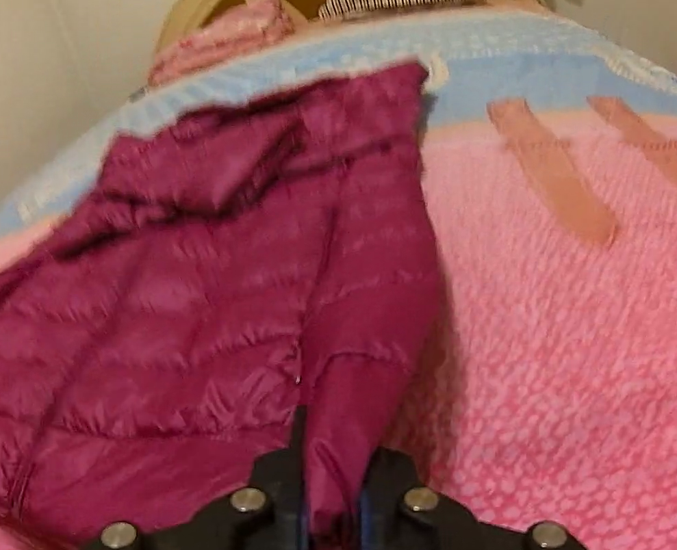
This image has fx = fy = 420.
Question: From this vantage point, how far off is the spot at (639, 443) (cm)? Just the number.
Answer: 11.9

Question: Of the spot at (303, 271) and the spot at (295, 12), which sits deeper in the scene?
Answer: spot at (295, 12)

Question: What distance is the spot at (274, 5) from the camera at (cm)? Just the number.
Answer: 154.2

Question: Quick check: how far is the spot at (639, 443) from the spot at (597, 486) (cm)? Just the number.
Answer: 2.5

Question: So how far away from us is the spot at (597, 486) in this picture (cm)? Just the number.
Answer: 11.5

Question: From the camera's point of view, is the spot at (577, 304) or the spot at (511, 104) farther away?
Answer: spot at (511, 104)

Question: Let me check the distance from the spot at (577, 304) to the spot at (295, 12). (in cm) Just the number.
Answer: 191.1

